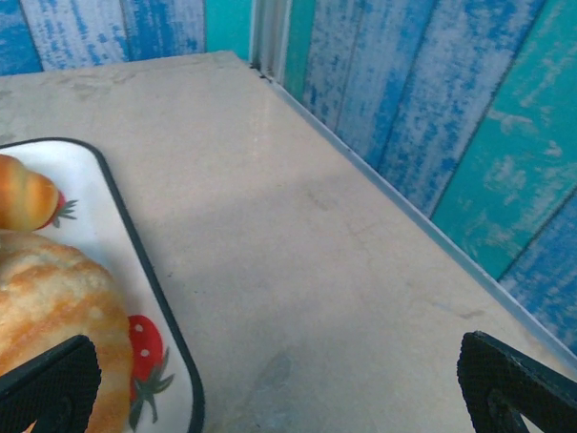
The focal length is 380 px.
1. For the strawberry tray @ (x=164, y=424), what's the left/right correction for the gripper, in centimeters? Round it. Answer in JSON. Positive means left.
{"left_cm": 5}
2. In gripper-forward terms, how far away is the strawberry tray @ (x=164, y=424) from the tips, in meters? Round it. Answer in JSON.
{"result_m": 0.04}
